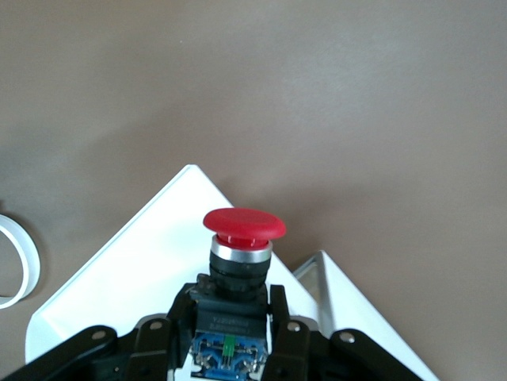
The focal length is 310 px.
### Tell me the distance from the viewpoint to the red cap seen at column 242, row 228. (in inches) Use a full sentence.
Seen from the camera, the red cap seen at column 242, row 228 lies at a depth of 5.6 in.

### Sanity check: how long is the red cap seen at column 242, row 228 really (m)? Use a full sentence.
The longest visible dimension of the red cap seen at column 242, row 228 is 0.038 m.

